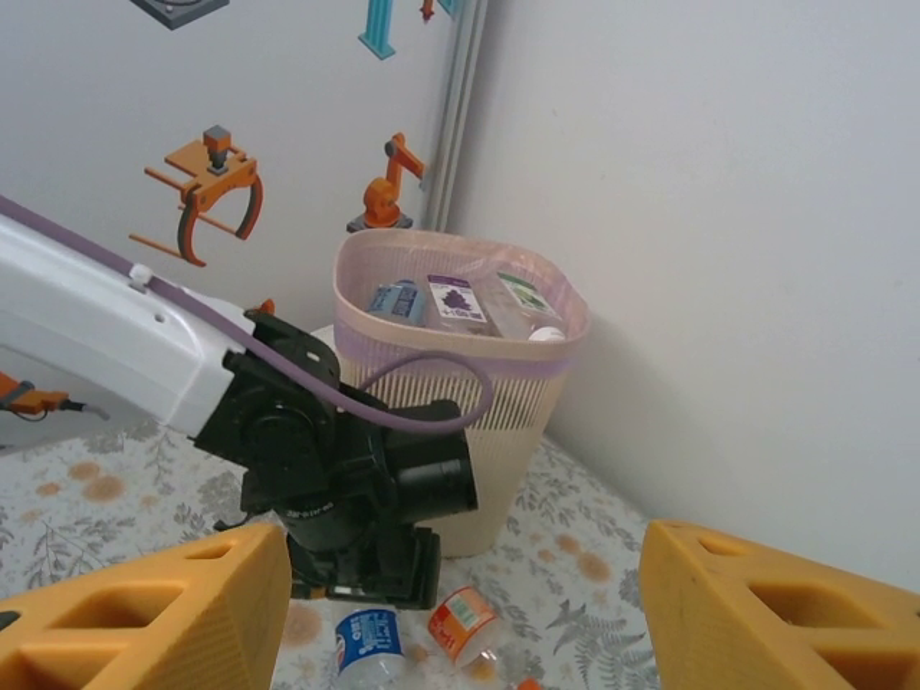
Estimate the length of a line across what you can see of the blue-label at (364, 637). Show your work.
Actual size ~ 5.4 cm
Opposite edges: (336, 645), (397, 628)
Size in the image = sqrt((397 - 336)**2 + (645 - 628)**2) = 63 px
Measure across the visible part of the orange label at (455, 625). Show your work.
Actual size ~ 5.6 cm
Opposite edges: (438, 642), (483, 598)
Size in the image = sqrt((483 - 438)**2 + (642 - 598)**2) = 63 px
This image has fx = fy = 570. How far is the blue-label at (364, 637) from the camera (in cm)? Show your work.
Depth = focal length * actual size / size in the image = 570 * 5.4 / 63 = 48.9 cm
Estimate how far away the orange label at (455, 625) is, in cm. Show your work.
Depth = focal length * actual size / size in the image = 570 * 5.6 / 63 = 50.7 cm
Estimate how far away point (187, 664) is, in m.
0.062
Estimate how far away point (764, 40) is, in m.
0.595
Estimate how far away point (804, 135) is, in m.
0.582
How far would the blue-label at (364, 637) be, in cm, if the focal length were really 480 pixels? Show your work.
Depth = focal length * actual size / size in the image = 480 * 5.4 / 63 = 41.1 cm
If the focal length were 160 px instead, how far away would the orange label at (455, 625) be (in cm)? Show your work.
Depth = focal length * actual size / size in the image = 160 * 5.6 / 63 = 14.2 cm
